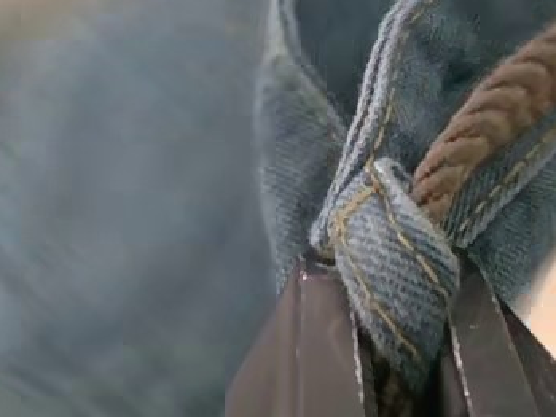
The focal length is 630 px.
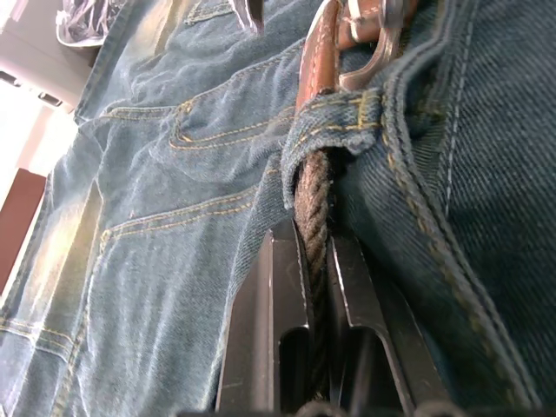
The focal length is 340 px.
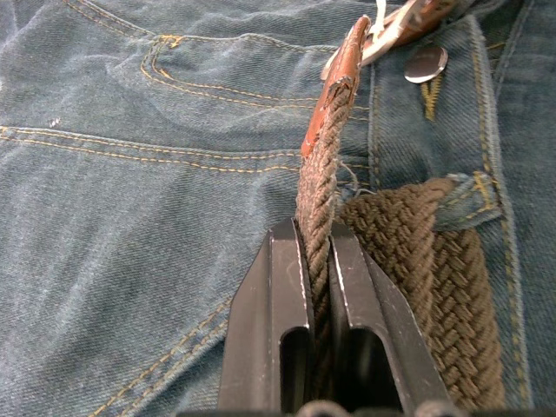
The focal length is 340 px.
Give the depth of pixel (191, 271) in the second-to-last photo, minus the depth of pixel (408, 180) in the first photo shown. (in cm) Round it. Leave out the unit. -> 7
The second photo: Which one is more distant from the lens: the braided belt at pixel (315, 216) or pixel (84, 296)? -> pixel (84, 296)
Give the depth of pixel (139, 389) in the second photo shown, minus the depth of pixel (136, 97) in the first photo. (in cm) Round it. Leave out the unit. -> -5
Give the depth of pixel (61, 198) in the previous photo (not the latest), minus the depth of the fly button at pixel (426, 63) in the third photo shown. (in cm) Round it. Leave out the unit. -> 22
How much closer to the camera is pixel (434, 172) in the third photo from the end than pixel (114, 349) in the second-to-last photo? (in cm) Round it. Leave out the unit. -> 10
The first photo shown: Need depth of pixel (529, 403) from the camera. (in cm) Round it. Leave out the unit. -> 6
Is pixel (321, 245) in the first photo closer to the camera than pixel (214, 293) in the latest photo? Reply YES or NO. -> YES
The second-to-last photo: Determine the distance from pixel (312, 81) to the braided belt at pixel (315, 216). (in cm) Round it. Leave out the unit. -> 4
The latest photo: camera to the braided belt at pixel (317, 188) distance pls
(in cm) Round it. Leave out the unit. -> 8
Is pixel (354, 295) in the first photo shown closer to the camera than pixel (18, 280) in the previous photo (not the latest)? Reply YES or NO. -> YES
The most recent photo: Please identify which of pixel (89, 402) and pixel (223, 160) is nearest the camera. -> pixel (89, 402)
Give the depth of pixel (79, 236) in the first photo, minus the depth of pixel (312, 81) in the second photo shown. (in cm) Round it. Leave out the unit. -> 8
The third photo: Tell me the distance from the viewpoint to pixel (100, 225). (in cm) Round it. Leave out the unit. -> 13
